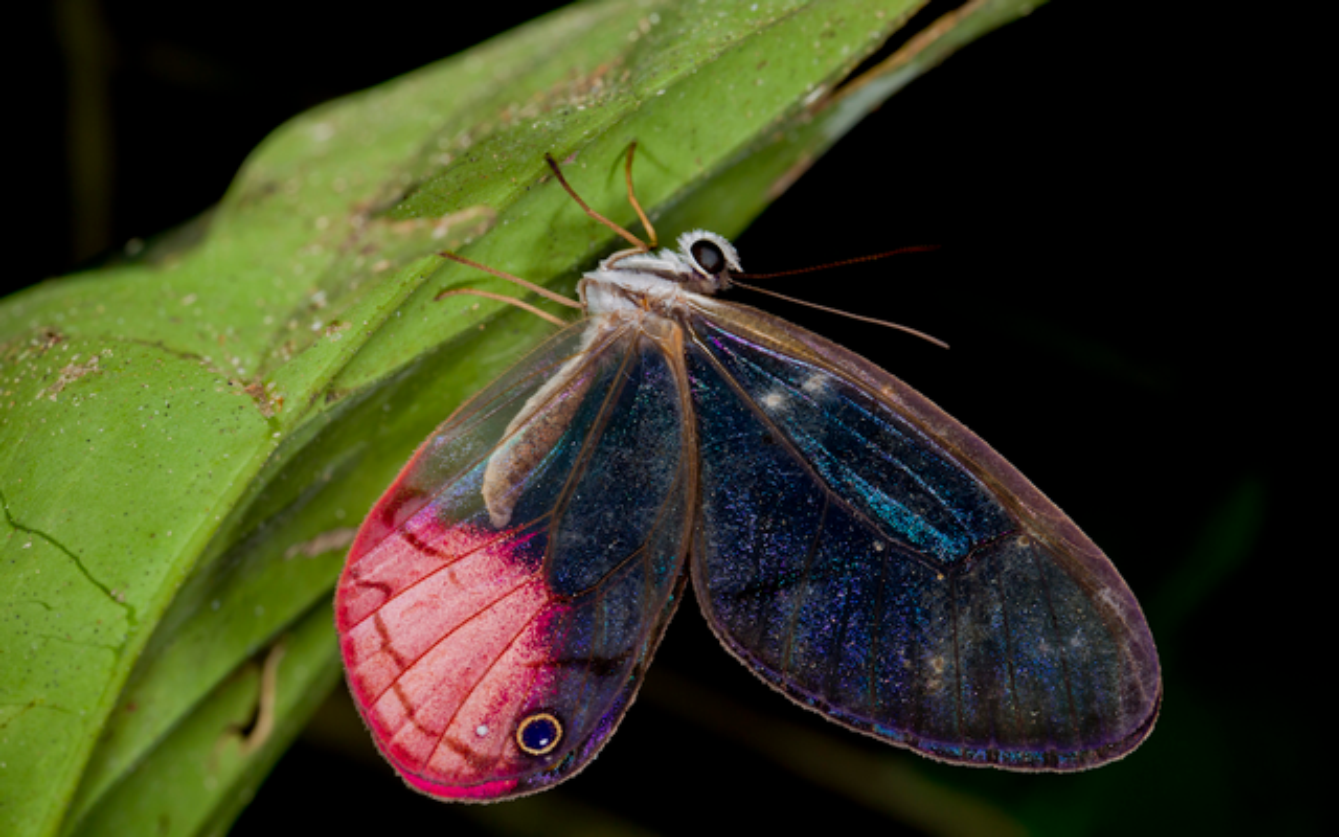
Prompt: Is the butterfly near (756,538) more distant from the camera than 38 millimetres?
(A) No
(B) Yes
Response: (B)

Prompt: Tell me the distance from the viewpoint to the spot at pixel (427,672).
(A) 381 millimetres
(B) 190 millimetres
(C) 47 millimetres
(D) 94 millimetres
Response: (C)

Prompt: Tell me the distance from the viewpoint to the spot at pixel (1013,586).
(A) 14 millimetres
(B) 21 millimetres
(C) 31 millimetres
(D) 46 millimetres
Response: (D)

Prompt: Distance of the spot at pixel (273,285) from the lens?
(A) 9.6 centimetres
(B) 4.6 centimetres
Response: (B)

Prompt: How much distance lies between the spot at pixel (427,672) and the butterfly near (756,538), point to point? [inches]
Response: 0.7 inches

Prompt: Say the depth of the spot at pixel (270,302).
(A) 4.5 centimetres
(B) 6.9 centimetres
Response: (A)

